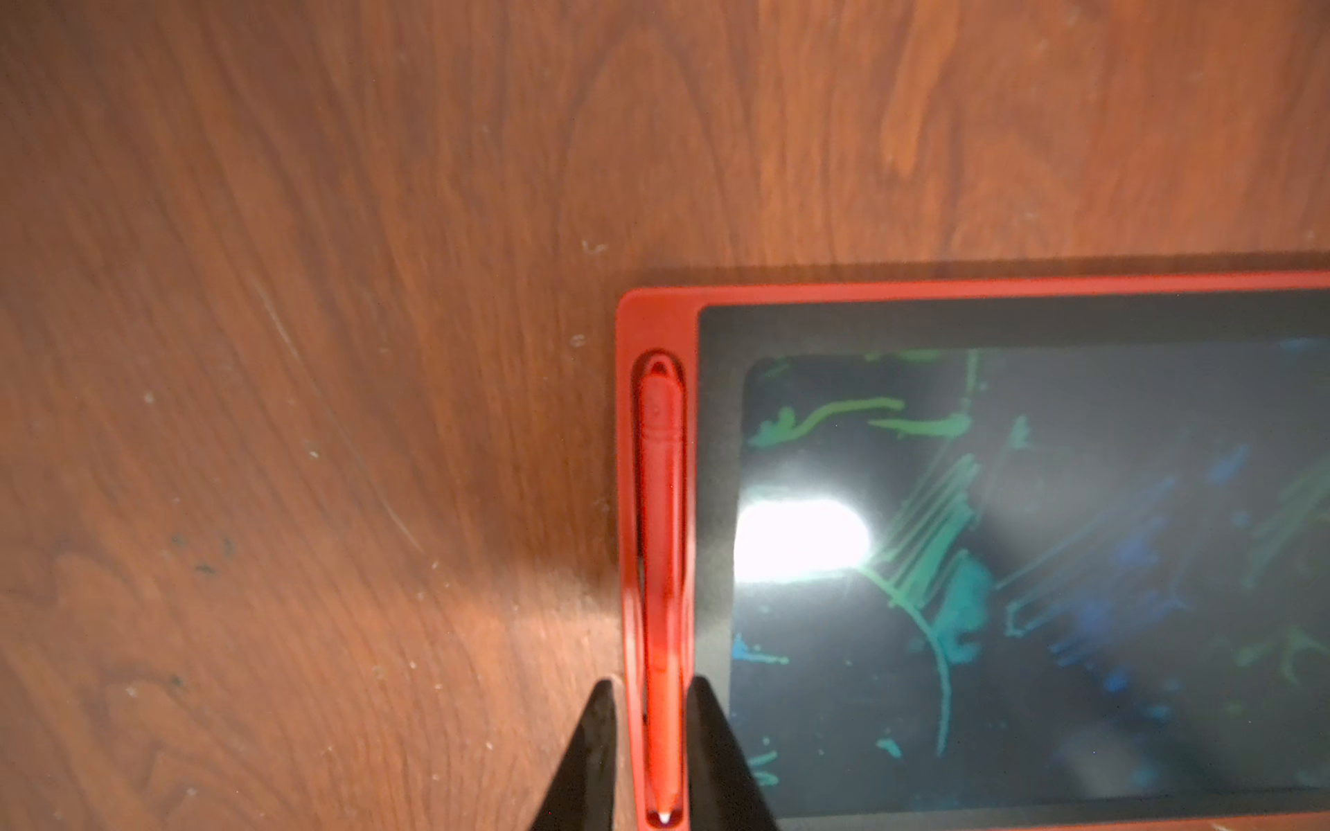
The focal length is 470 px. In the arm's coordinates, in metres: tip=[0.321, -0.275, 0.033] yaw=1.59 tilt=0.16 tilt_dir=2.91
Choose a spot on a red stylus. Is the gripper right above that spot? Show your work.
Red stylus: at (662, 575)
Spot straight below the gripper: (655, 664)
Gap right in the picture ≈ 0.001 m
Gap up in the picture ≈ 0.020 m
Picture right, in the arm's axes = (cos(yaw), sin(yaw)) = (cos(1.59), sin(1.59)) = (-0.019, 1.000)
Picture up, in the arm's axes = (-sin(yaw), cos(yaw)) = (-1.000, -0.019)
Move = gap right * picture right + gap up * picture up = 0.001 * (-0.019, 1.000) + 0.020 * (-1.000, -0.019) = (-0.020, 0.001) m
Target = tip + move = (0.321, -0.275) + (-0.020, 0.001) = (0.301, -0.274) m
Length of the move = sqrt((-0.020)^2 + 0.001^2) = 0.02002 m
Lined up (within 0.02 m)? 0.02002 >= 0.02, so no
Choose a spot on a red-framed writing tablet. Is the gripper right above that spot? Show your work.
Red-framed writing tablet: at (715, 503)
Spot straight below the gripper: (655, 664)
Gap right in the picture ≈ 0.013 m
Gap up in the picture ≈ 0.033 m
Picture right, in the arm's axes = (cos(yaw), sin(yaw)) = (cos(1.59), sin(1.59)) = (-0.019, 1.000)
Picture up, in the arm's axes = (-sin(yaw), cos(yaw)) = (-1.000, -0.019)
Move = gap right * picture right + gap up * picture up = 0.013 * (-0.019, 1.000) + 0.033 * (-1.000, -0.019) = (-0.033, 0.012) m
Target = tip + move = (0.321, -0.275) + (-0.033, 0.012) = (0.288, -0.263) m
Length of the move = sqrt((-0.033)^2 + 0.012^2) = 0.035 m
Lined up (within 0.02 m)? 0.035 >= 0.02, so no
